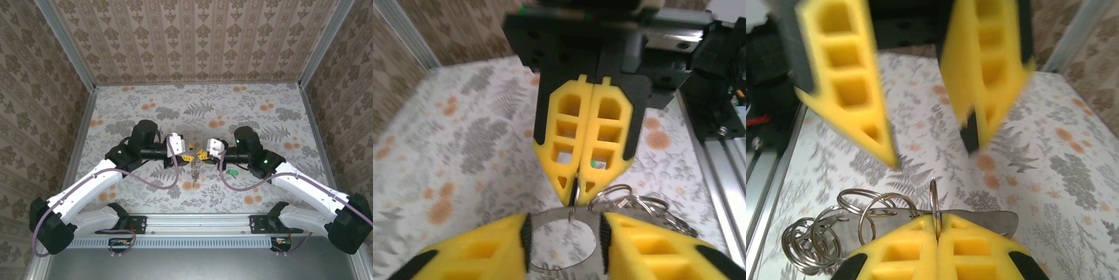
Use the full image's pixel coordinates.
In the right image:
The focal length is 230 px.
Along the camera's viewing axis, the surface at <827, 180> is 33.2 centimetres out.
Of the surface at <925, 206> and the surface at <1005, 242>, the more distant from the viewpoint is the surface at <925, 206>.
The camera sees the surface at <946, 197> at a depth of 35.4 centimetres.
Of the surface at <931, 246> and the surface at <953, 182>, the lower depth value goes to the surface at <931, 246>.
